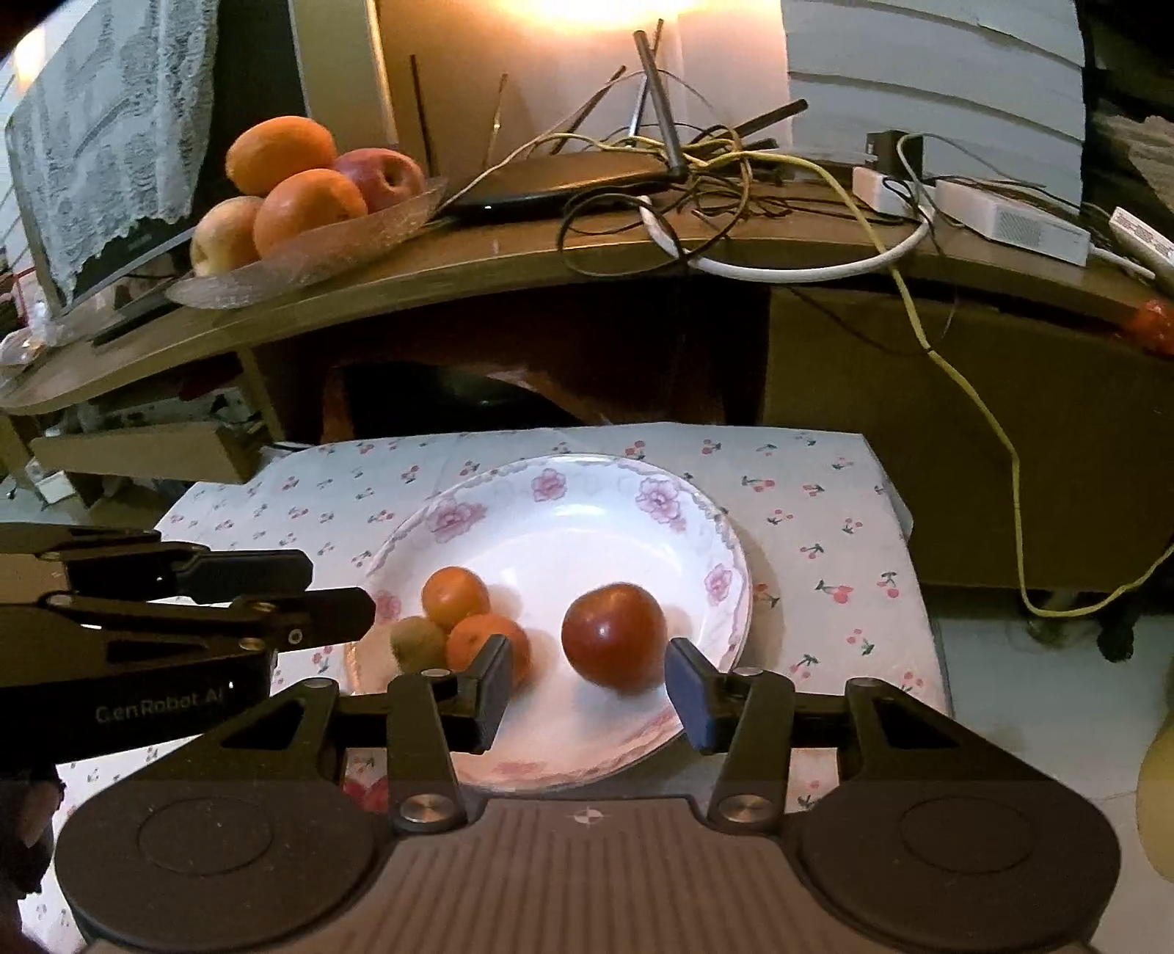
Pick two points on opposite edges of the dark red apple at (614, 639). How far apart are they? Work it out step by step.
Actual size ≈ 4.3 cm
Edges: (614, 583), (614, 692)
Size in pixels = 692 − 583 = 109 px
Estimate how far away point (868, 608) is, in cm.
22.6
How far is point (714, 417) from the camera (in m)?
0.433
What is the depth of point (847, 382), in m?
0.304
